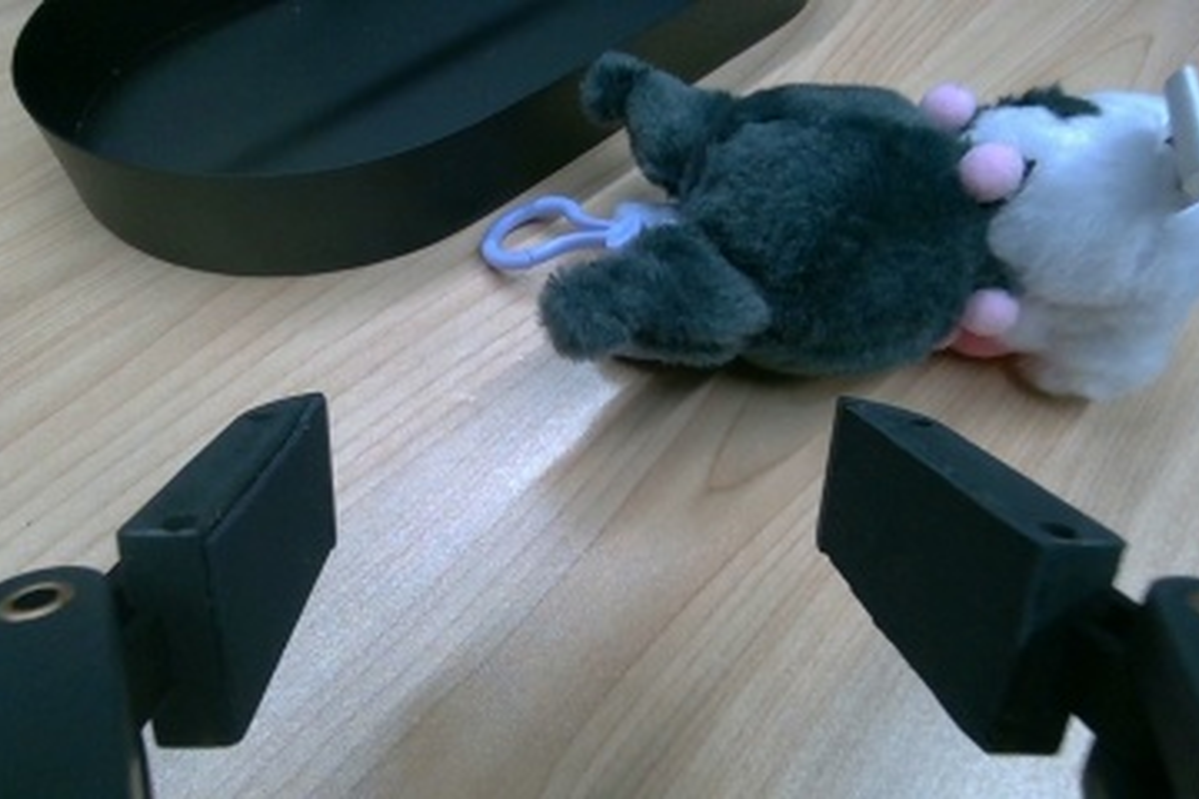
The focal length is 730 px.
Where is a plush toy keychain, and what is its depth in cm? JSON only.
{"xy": [874, 218], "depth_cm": 13.0}
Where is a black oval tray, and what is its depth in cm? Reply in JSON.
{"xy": [288, 138], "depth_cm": 21.4}
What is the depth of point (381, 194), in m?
0.173
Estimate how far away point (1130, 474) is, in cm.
14.7
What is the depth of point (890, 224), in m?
0.130
